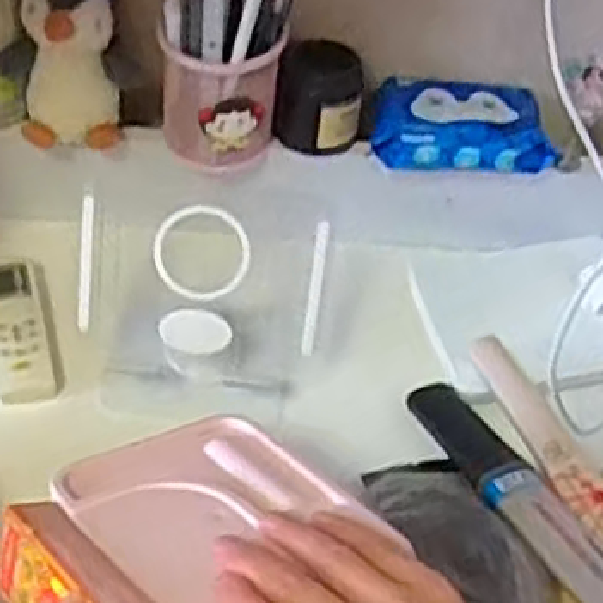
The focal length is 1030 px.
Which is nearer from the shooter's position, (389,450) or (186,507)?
(186,507)

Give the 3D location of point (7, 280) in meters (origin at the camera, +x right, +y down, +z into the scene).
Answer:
(-0.223, -0.016, 0.775)

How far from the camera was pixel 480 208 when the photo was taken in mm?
819

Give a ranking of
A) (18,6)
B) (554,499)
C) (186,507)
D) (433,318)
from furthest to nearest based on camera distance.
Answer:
1. (433,318)
2. (18,6)
3. (554,499)
4. (186,507)

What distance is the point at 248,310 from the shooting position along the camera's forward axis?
2.540 feet

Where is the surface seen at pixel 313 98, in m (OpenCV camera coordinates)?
(0.007, -0.143, 0.764)

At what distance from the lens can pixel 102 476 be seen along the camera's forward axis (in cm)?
54.6

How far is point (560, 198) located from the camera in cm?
80.0

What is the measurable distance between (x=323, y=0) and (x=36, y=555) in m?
0.46

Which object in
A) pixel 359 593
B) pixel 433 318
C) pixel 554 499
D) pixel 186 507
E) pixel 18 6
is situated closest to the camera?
pixel 359 593

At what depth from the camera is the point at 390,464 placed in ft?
2.36

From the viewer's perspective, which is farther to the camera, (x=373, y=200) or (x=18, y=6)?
(x=373, y=200)

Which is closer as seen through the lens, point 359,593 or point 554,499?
point 359,593

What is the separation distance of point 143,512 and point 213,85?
322 mm

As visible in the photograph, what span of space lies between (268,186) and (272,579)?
0.41m

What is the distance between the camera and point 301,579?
43.6cm

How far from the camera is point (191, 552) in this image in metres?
0.49

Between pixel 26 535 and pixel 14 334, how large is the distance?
11.18 inches

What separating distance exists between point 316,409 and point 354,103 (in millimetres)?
222

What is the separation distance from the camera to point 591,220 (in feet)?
2.61

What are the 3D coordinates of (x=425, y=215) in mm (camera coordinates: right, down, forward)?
(94, -65, 829)

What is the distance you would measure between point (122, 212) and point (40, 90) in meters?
0.11

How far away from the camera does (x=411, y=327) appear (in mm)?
792
